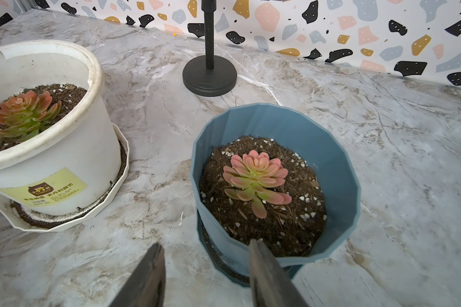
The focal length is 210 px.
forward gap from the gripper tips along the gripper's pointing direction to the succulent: 9.7 cm
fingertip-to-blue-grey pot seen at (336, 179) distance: 15.1 cm
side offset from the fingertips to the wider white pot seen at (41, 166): left: 15.2 cm
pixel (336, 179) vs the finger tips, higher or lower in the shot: higher
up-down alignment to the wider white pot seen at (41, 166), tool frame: down: 2.4 cm
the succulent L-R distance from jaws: right: 4.2 cm
